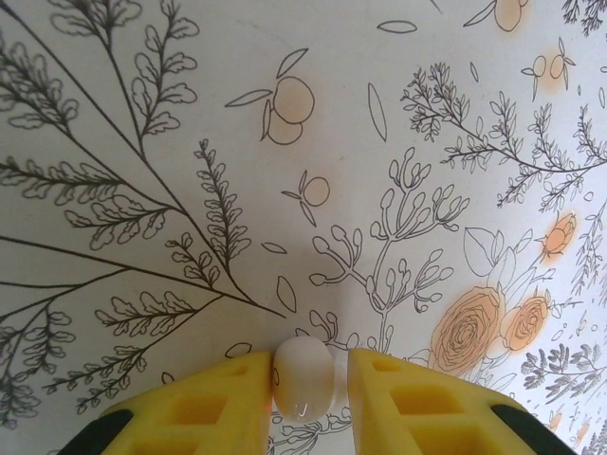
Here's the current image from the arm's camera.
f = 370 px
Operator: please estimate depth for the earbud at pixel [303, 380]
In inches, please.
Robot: It's 3.5 inches away.
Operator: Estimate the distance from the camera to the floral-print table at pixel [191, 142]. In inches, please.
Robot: Somewhere near 2.7 inches.
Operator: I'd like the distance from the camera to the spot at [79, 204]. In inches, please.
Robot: That's 2.4 inches.
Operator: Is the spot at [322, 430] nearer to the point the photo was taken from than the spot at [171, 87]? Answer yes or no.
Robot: no
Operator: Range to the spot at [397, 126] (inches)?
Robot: It's 3.5 inches away.
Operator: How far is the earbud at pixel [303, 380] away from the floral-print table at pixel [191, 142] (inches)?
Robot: 2.3 inches
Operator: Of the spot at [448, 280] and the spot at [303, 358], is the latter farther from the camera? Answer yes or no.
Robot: no
